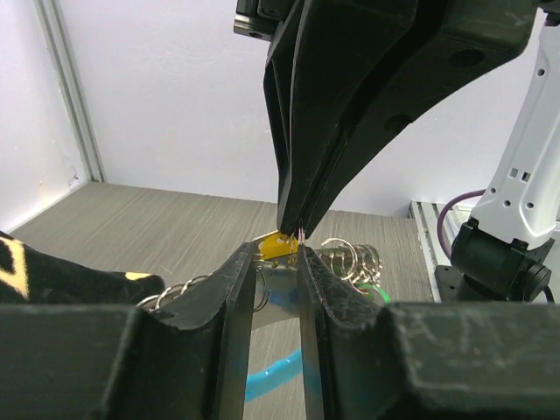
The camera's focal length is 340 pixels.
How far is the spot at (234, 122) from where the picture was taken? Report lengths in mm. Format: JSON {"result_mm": 693}
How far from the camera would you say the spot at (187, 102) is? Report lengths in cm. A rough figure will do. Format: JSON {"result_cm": 69}
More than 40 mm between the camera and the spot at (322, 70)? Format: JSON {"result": true}
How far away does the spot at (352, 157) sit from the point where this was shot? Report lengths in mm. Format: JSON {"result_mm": 126}
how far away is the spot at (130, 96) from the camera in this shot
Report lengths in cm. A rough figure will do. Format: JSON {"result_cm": 71}
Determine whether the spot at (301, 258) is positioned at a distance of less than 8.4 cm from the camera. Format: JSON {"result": false}
